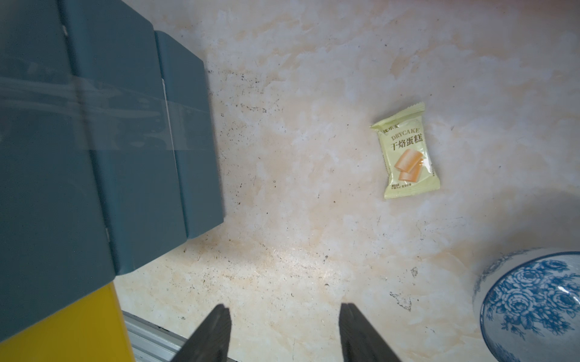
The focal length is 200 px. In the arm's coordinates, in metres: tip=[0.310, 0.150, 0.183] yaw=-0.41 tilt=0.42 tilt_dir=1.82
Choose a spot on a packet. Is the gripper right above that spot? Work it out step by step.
Packet: pixel (414, 179)
Where the gripper would land: (326, 214)
Gap right in the image ~ 0.090 m
Gap up in the image ~ 0.046 m
Image right, in the arm's axes = (cos(yaw), sin(yaw)) = (cos(-0.41), sin(-0.41)) = (0.917, -0.399)
Image up, in the arm's axes = (-sin(yaw), cos(yaw)) = (0.399, 0.917)
Move = gap right * image right + gap up * image up = 0.090 * (0.917, -0.399) + 0.046 * (0.399, 0.917) = (0.101, 0.006) m
Target = tip + move = (0.310, 0.150) + (0.101, 0.006) = (0.411, 0.156) m
Distance to move = sqrt(0.101**2 + 0.006**2) = 0.101 m
Lined up (within 0.02 m)? 0.101 >= 0.02, so no
